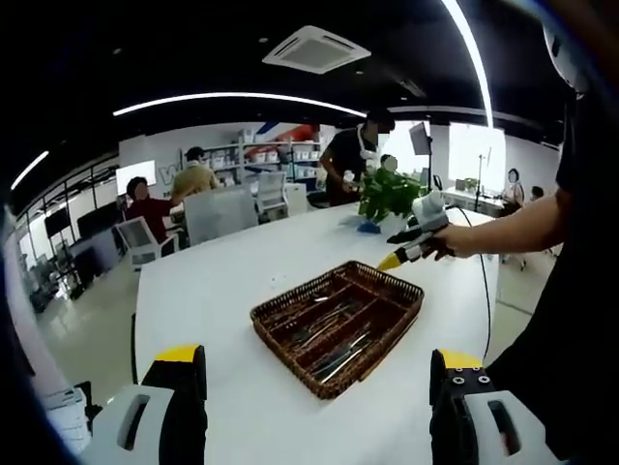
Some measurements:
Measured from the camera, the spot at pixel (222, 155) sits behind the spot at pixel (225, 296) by 3.30 m.
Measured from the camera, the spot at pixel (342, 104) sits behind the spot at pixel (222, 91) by 1.51 m.
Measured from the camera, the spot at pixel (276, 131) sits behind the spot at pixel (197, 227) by 3.29 m.
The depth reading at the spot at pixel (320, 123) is 4.86 m.
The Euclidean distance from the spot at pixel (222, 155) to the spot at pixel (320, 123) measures 2.79 m.
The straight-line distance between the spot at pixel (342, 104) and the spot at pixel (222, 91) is 2.93 m.
